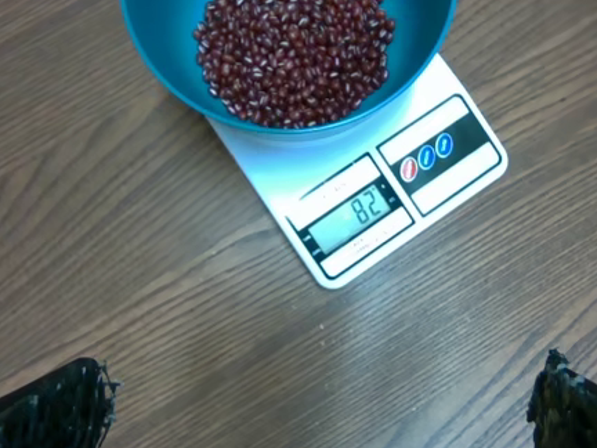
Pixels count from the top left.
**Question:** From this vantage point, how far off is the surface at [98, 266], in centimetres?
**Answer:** 31.0 cm.

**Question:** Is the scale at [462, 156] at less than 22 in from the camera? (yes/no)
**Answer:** Yes.

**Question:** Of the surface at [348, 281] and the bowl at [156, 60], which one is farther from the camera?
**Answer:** The surface at [348, 281].

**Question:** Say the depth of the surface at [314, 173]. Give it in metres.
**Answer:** 0.289 m.

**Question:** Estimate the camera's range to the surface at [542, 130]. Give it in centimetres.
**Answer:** 30.7 cm.

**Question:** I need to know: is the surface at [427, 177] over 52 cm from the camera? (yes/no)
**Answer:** No.

